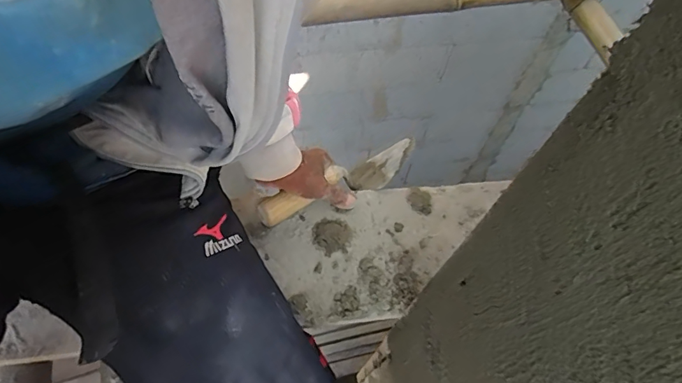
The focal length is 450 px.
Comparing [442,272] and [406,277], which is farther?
[406,277]

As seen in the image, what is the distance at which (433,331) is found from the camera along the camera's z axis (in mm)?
452

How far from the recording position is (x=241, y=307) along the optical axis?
0.434 meters

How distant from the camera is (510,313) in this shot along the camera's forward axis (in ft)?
0.952

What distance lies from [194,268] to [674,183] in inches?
14.39

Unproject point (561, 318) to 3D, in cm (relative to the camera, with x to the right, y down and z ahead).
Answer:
(11.6, 6.7, 23.5)

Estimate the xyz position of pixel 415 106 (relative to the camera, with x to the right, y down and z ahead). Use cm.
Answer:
(31.5, -36.1, 190.1)

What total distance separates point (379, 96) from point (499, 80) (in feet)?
1.588

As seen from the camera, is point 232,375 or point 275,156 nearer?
point 232,375

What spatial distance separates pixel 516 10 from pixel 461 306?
1337 millimetres

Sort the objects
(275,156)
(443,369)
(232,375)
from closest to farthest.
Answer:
(232,375)
(443,369)
(275,156)

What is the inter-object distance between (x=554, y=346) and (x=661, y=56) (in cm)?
16.3

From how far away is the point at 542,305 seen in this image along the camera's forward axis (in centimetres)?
25.2

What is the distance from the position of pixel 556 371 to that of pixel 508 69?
1.686m

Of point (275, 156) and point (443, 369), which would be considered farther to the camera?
point (275, 156)

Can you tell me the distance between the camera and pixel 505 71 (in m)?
1.752

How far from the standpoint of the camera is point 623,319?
191 millimetres

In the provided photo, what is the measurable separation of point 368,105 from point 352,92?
131 mm

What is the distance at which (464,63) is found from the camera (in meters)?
1.706

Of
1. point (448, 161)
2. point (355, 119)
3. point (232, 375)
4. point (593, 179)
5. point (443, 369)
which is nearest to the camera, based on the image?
point (593, 179)

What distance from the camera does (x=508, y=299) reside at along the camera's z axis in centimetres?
28.9

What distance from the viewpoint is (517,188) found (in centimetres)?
25.5

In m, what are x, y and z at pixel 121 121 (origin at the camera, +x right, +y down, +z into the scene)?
(-0.187, -0.059, 0.381)
